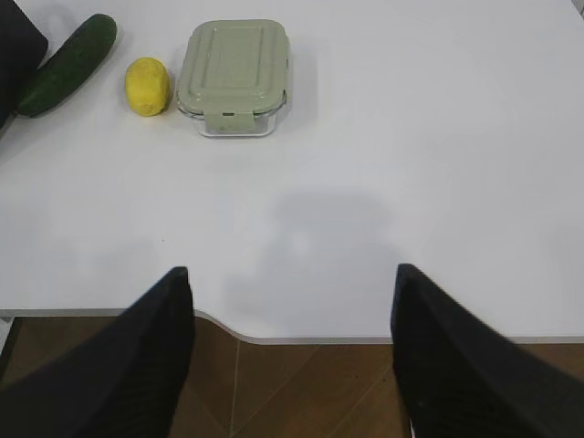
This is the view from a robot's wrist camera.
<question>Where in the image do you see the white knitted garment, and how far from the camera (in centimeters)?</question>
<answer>I'd need a view that shows the white knitted garment, and this one doesn't.</answer>
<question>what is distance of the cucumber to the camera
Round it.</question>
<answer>50 cm</answer>
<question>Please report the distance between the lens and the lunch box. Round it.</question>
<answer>43 cm</answer>
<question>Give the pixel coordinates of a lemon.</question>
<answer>(147,87)</answer>
